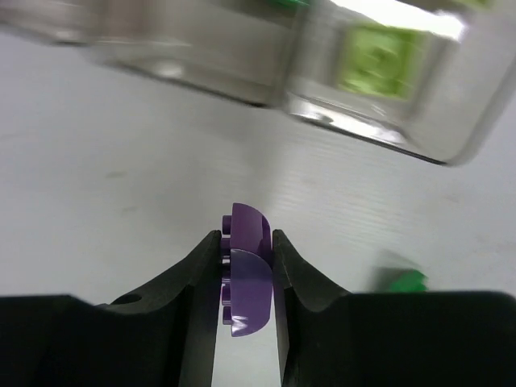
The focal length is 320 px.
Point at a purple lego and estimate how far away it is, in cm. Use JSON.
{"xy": [246, 296], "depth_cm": 13.6}
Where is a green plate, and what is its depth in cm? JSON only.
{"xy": [382, 54], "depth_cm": 14.6}
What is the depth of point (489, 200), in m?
0.198
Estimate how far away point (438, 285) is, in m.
0.232
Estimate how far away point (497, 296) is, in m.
0.034
